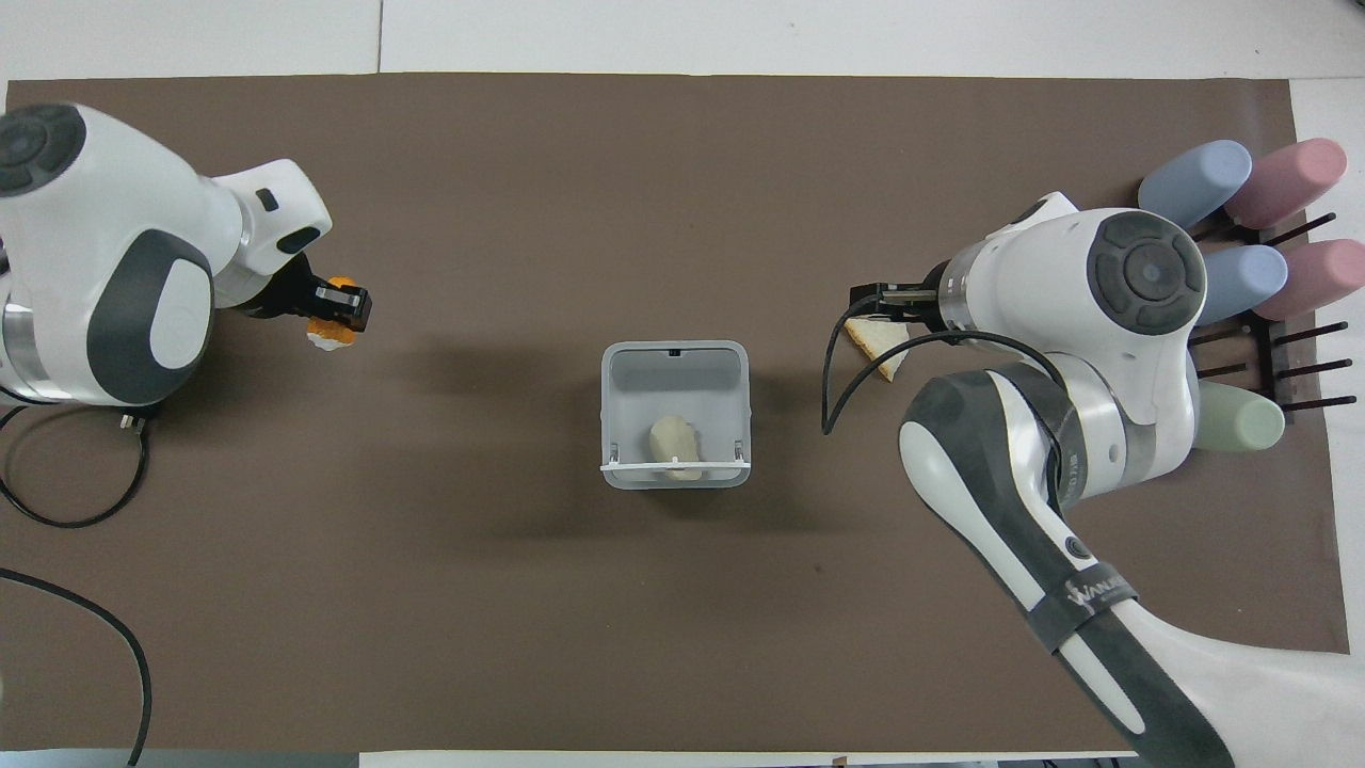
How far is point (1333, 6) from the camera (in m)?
0.909
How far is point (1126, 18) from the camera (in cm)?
91.4
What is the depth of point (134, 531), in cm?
83.8
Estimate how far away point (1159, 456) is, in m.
0.442
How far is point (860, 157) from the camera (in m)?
0.886
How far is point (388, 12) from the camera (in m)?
0.914
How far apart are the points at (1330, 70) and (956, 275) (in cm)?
75.5
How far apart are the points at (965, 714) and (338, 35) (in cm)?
110.1
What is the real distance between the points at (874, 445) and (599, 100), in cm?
53.0
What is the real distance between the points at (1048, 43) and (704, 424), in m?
0.641
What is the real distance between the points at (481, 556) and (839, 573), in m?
0.412
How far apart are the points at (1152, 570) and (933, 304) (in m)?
0.498
